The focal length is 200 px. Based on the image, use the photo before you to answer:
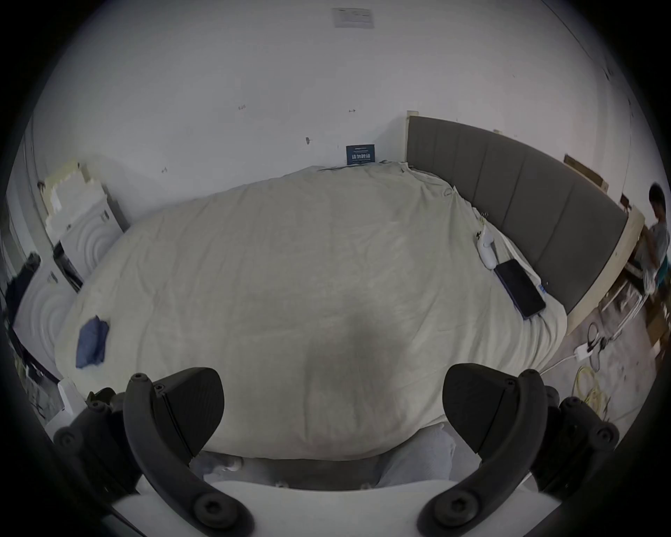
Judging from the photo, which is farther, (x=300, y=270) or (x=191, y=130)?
(x=191, y=130)

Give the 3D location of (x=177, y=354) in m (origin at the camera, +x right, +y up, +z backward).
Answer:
(-0.336, -0.181, -0.308)

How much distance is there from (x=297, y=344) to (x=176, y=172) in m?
1.36

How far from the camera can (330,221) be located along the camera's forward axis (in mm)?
591

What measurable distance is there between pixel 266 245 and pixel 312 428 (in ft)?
1.49

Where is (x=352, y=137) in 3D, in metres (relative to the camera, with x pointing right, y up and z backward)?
(0.101, 0.774, -1.008)

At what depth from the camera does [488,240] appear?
42.8 centimetres

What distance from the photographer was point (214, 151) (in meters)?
0.91

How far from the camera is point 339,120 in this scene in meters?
0.93

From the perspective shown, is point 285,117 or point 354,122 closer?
point 285,117

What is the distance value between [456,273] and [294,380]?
0.41 meters

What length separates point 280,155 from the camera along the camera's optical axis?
101.7 cm

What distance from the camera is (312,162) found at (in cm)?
108.1

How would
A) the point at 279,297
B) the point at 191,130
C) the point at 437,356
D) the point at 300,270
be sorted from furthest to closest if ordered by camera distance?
the point at 191,130, the point at 300,270, the point at 279,297, the point at 437,356

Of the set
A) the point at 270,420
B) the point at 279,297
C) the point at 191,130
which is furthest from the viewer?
the point at 191,130

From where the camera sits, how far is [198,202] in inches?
36.27

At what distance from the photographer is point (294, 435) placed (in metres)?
0.22

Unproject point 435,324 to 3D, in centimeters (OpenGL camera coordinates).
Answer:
(18.6, -10.3, -33.1)

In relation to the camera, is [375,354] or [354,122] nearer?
[375,354]

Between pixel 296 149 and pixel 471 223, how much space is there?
3.246 ft

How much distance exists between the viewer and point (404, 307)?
0.37 m

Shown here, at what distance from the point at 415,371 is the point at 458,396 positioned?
25.0 cm

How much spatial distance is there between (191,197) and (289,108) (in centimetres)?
85.0
